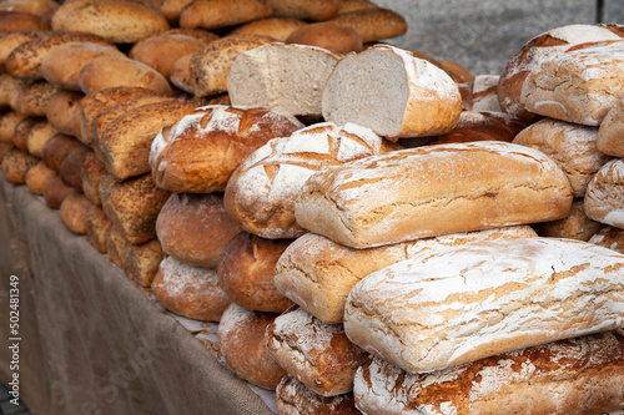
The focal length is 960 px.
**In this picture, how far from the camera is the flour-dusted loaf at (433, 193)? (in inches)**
Its depth is about 39.7 in.

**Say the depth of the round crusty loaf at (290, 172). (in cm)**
115.3 cm or so.

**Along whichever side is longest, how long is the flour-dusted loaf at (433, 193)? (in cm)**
I'd put the flour-dusted loaf at (433, 193) at 29.1 cm.

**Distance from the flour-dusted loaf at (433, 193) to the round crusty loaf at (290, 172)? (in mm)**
That's roughly 213 mm.

